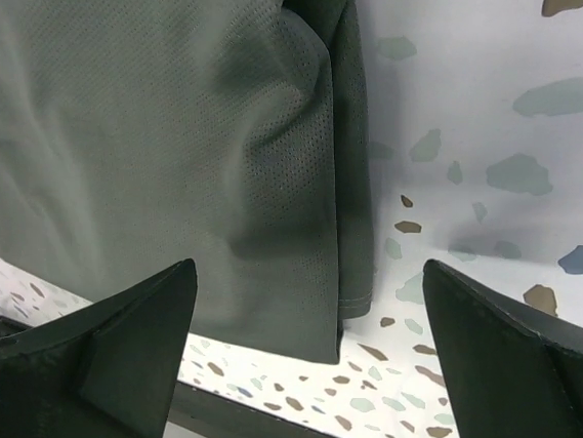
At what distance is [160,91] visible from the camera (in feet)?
0.49

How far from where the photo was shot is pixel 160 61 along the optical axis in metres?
0.14

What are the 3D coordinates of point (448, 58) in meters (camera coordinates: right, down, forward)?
(0.045, -0.046, 0.112)

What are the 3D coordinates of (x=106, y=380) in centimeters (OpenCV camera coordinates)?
(-3.9, 3.4, 8.6)

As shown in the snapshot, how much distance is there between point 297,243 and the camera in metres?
0.16

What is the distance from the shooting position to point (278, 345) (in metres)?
0.21

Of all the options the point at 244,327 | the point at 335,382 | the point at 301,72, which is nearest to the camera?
the point at 301,72

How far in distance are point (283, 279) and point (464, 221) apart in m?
0.08

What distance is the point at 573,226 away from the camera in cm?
12.6

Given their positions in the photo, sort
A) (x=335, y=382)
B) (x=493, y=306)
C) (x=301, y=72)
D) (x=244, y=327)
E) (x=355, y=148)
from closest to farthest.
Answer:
(x=493, y=306), (x=301, y=72), (x=355, y=148), (x=244, y=327), (x=335, y=382)

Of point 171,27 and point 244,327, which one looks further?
point 244,327

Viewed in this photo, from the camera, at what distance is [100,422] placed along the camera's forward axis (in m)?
0.08

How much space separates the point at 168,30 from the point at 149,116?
3.7 cm

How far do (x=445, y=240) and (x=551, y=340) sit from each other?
0.266 ft

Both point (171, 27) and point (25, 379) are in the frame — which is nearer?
point (25, 379)

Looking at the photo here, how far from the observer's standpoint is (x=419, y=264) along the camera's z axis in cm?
16.5

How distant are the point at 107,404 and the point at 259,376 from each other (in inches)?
9.22

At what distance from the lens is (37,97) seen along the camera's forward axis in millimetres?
176

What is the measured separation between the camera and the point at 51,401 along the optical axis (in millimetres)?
68

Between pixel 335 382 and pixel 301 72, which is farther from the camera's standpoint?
pixel 335 382

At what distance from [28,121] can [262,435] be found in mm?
321

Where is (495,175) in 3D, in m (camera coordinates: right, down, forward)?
(0.066, -0.014, 0.127)

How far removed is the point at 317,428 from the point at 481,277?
22.8 centimetres
